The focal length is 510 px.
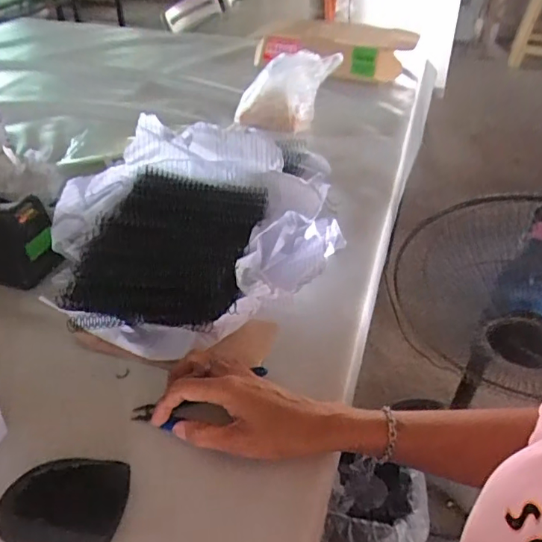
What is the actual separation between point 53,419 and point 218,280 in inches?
7.71

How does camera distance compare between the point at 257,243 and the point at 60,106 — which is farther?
the point at 60,106

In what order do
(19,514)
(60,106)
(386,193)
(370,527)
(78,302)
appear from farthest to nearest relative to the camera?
1. (60,106)
2. (370,527)
3. (386,193)
4. (78,302)
5. (19,514)

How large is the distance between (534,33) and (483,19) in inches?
10.10

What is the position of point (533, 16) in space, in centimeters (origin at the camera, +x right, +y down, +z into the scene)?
(122.3, -118.4, 237.4)

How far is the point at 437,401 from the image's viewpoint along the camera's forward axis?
1.40 metres

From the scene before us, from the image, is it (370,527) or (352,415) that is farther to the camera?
(370,527)

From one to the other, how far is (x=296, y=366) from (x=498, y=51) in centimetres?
245.6

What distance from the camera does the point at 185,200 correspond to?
58.8 cm

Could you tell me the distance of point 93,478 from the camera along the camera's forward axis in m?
0.38

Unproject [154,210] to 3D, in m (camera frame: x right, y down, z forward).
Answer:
(-0.131, -0.068, 0.573)

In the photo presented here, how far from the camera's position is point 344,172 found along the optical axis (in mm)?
783

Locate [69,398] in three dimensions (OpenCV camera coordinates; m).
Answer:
(-0.189, 0.119, 0.478)

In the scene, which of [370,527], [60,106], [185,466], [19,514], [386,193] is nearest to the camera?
[19,514]

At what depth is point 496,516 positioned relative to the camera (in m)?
0.29

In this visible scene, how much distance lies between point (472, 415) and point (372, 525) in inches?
19.92

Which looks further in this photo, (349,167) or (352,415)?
(349,167)

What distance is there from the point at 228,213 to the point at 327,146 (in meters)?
0.31

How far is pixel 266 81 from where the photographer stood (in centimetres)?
82.5

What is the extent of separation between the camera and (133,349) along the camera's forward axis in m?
0.50

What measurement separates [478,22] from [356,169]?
222.1 centimetres

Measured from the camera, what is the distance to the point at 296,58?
2.662 feet

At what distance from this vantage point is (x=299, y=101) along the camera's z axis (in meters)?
0.84
